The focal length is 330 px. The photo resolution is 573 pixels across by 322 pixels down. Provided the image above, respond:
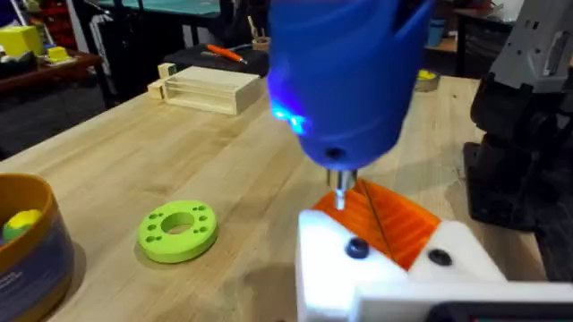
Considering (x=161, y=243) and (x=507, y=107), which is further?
(x=507, y=107)

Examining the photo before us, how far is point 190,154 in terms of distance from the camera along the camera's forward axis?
54.4 centimetres

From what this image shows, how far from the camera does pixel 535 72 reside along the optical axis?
345 mm

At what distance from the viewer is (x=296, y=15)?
0.077 meters

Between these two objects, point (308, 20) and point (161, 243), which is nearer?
point (308, 20)

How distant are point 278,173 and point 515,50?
12.95 inches

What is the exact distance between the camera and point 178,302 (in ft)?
1.034

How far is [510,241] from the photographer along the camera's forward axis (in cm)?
37.9

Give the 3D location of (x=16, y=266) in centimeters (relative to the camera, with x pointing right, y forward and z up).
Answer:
(-21.2, 25.8, -8.1)

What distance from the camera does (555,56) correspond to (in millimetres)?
336

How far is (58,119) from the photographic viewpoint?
2.716 metres

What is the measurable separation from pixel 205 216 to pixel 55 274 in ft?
0.496

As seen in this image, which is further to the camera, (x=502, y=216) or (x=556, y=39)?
(x=502, y=216)

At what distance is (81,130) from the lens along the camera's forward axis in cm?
62.3

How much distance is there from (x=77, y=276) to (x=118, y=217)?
9.1 centimetres

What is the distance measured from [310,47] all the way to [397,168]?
460 millimetres

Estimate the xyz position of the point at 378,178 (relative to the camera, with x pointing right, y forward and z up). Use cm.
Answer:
(14.0, 48.4, -2.1)
